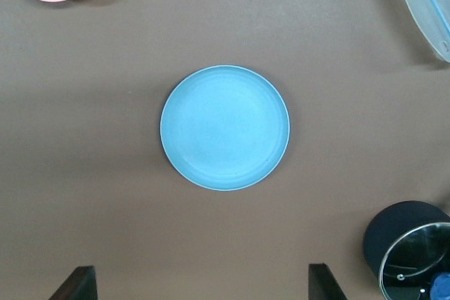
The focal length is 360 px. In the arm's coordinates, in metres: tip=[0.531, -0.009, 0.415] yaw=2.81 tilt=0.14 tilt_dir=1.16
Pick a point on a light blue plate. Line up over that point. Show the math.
Light blue plate: at (224, 128)
Where the gripper would land: (221, 107)
Offset right in the picture ≈ 0.004 m
Offset up in the picture ≈ -0.035 m
Picture right, in the arm's axes = (cos(yaw), sin(yaw)) = (cos(2.81), sin(2.81)) = (-0.946, 0.326)
Picture up, in the arm's axes = (-sin(yaw), cos(yaw)) = (-0.326, -0.946)
Move = offset right × picture right + offset up × picture up = 0.004 × (-0.946, 0.326) + (-0.035) × (-0.326, -0.946) = (0.008, 0.034) m
Goal = tip + move = (0.531, -0.009) + (0.008, 0.034) = (0.539, 0.025) m
Distance to move = √(0.008² + 0.034²) = 0.035 m
Lined up to begin with (within 0.02 m)? 0.035 ≥ 0.02, so no
